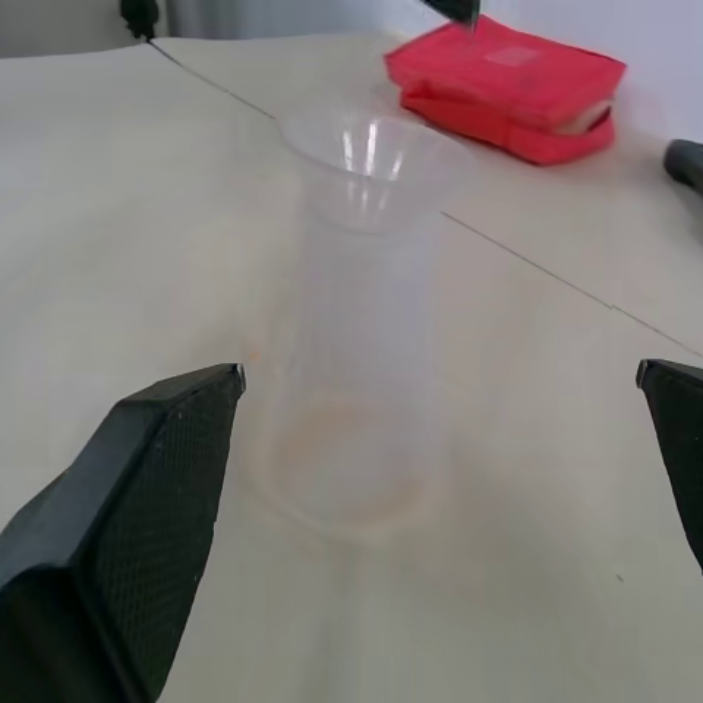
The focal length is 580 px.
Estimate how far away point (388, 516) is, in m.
0.242
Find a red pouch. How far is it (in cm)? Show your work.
Pixel: (472, 72)
Opposite edges: (393, 52), (612, 123)
Span in the image = √((612 - 393)² + (123 - 52)²) = 230 px
Physical span ≈ 24.6 cm
Distance from the camera = focal length × physical span / span in the image = 580 × 24.6 / 230 = 62.0 cm
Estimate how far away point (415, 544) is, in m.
0.233
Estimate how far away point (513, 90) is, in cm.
56.1
